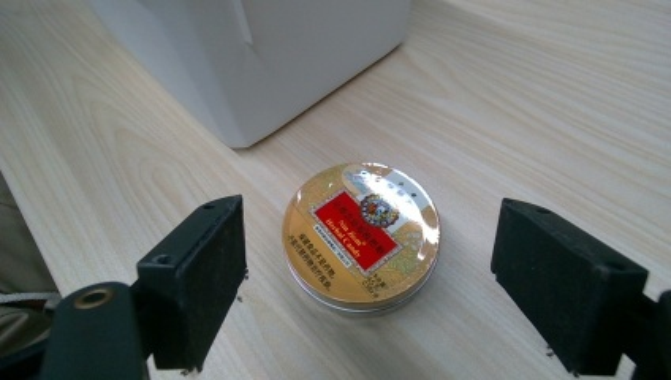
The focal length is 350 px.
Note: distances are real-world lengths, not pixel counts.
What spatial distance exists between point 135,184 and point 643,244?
0.272 meters

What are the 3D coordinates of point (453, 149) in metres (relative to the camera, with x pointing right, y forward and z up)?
(0.070, 0.202, 0.024)

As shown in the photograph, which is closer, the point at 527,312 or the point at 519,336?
the point at 527,312

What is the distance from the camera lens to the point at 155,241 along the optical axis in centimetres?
18.3

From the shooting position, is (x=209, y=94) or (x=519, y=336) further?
(x=209, y=94)

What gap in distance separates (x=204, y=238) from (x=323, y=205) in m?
0.088

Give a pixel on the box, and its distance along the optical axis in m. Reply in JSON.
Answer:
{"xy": [277, 48], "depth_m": 0.173}

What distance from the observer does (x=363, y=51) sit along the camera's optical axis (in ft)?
0.734

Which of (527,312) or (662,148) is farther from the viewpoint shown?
(662,148)

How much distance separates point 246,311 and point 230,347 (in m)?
0.016

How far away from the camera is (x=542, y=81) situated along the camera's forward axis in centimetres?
22.7

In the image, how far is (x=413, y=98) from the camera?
0.228 meters

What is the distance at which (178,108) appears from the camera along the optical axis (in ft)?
0.787

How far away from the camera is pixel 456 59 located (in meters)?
0.246

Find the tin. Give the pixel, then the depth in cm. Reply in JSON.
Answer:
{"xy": [360, 233], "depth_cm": 15.2}

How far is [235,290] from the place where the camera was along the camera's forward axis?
9.2cm

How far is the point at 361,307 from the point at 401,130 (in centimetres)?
11.6

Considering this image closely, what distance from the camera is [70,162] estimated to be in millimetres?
220

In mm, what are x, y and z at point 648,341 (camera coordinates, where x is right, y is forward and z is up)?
(56, 61, -27)
